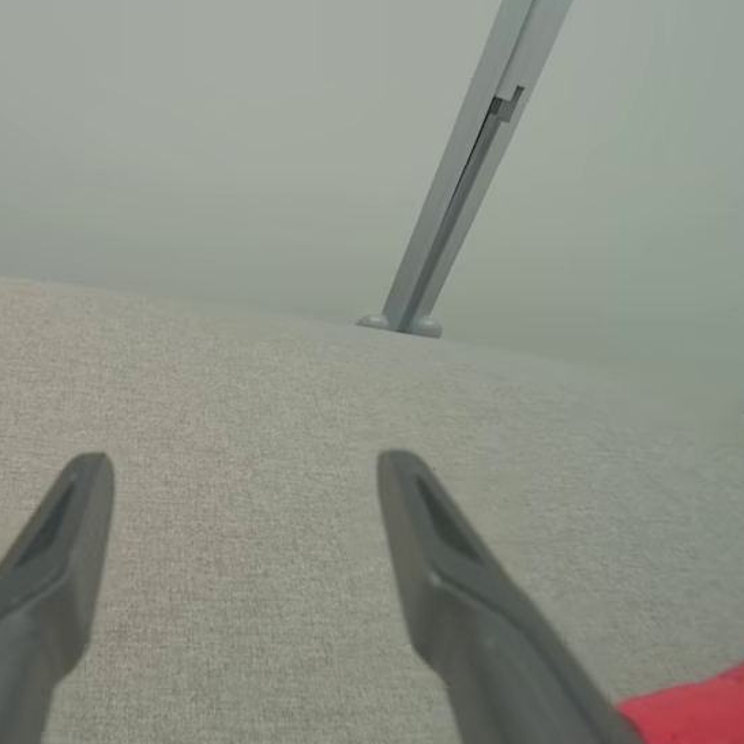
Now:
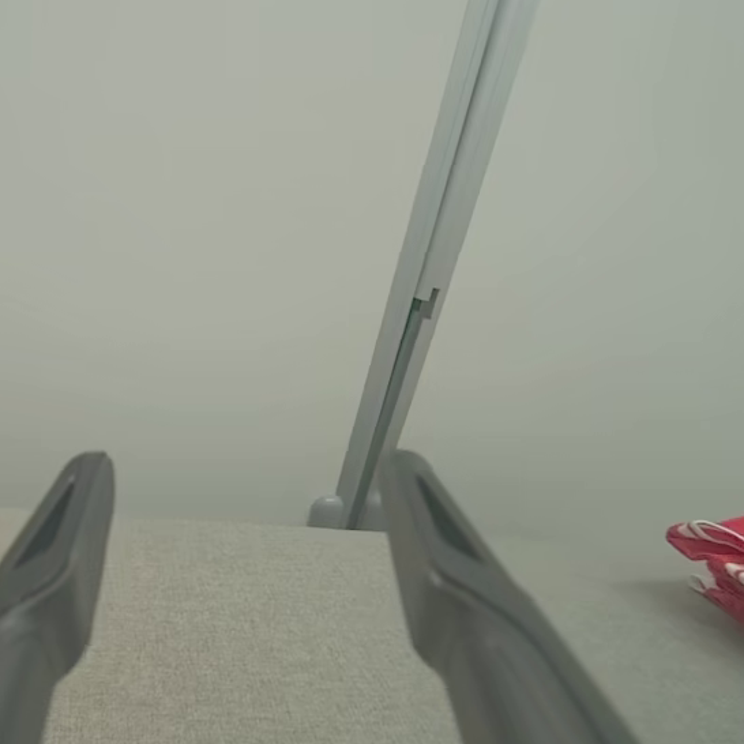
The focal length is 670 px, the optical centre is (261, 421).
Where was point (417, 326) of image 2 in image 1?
[494, 128]
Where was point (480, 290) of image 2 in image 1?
[568, 89]
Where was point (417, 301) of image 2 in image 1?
[497, 101]
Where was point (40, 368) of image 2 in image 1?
[84, 145]
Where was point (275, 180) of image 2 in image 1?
out of view
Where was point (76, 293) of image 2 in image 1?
[125, 59]
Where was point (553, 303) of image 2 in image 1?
[646, 111]
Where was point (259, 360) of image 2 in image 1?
[318, 152]
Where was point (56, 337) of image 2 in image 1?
[102, 109]
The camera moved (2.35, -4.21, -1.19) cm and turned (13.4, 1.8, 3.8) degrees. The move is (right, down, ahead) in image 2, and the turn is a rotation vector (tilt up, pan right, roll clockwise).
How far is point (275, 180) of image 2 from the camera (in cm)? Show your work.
In image 1: out of view, so can't triangulate
Depth by eye ~ 64.5 cm
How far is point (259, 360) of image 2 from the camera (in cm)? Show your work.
In image 1: (318, 152)
Lens distortion: small
Without the rotation = (318, 152) rotated by (-13.4, -1.8, -3.8) degrees = (282, 319)
Disparity in y = 319 - 360 = -41 px
Pixels from centre = 319 - 421 = -102 px
Depth = (focal length * move down - pixels from centre * move ahead) / disparity = (670 * (-4.21) - (-102) * (-1.19)) / (-41) = (-2820.7 - 121.38) / (-41) = -2942.08 / (-41) = 71.8 cm
